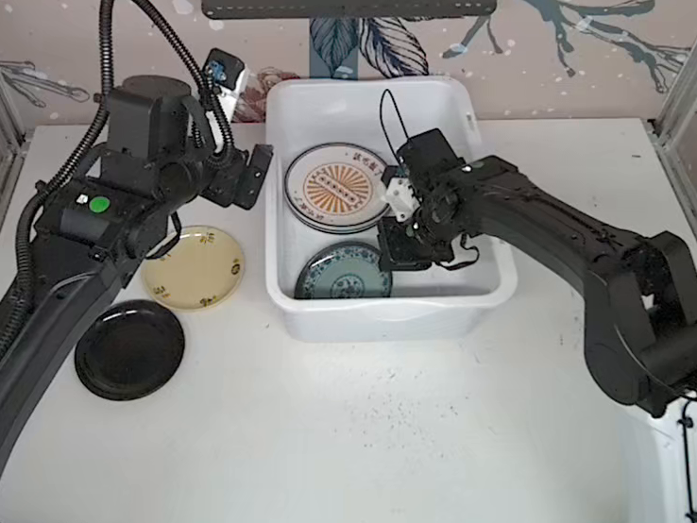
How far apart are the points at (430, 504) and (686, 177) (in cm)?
76.1
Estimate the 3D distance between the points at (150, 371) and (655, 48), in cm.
95.8
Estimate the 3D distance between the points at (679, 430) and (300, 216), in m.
0.606
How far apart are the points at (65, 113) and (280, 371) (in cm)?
63.6
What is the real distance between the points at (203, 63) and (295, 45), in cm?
52.7
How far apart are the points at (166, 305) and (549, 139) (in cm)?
73.0
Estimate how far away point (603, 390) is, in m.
0.600
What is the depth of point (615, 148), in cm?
121.1
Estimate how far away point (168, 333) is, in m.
0.961
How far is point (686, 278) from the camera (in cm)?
57.7
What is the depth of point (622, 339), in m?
0.557
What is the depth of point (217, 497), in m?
0.856
